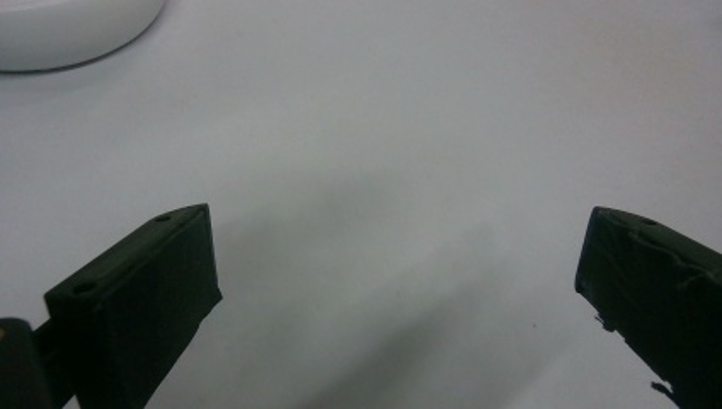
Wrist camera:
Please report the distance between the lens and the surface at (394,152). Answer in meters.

About 0.171 m

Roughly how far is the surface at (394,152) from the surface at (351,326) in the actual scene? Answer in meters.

About 0.080 m

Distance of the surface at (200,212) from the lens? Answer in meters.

About 0.082 m

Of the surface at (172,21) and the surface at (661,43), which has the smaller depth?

The surface at (172,21)

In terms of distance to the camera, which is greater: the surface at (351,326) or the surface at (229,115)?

The surface at (229,115)

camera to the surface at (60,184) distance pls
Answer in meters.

About 0.138 m

